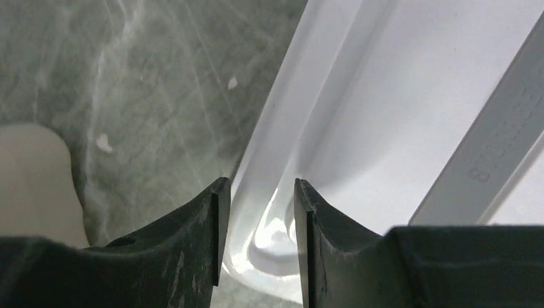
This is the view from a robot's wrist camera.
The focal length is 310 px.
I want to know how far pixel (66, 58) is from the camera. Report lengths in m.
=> 0.150 m.
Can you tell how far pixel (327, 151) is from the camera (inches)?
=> 5.9 in.
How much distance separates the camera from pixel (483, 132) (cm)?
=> 14.0 cm.
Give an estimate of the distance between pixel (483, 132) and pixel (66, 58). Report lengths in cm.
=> 20.1 cm.
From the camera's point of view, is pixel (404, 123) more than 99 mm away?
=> Yes.
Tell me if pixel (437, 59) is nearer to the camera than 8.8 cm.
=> No.
